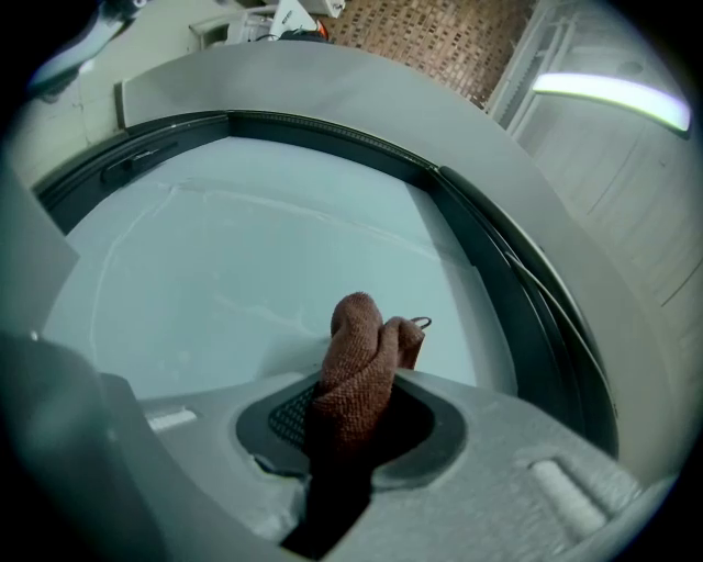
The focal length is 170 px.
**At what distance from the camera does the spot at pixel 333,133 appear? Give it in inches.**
16.3 in

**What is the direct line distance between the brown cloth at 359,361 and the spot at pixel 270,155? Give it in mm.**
476 mm

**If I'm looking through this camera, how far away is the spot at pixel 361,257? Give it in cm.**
19.3 cm

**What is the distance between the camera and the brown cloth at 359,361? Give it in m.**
0.075 m

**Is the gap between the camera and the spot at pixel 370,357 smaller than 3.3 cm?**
no

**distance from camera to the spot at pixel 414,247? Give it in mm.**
247 mm

